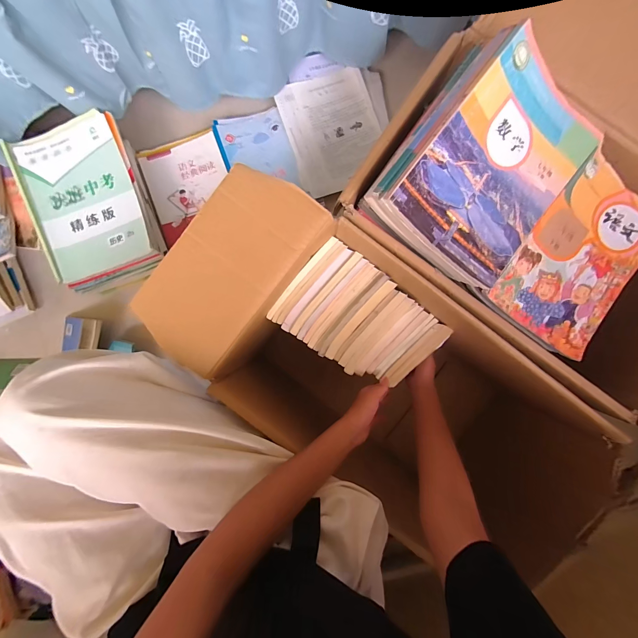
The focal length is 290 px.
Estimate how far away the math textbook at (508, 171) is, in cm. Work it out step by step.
Edges: (537, 44), (403, 223)
Real span: about 29.2 cm
Span in the image = sqrt((537 - 403)^2 + (223 - 44)^2) = 224 px
Depth = focal length * real span / span in the image = 290 * 29.2 / 224 = 37.8 cm
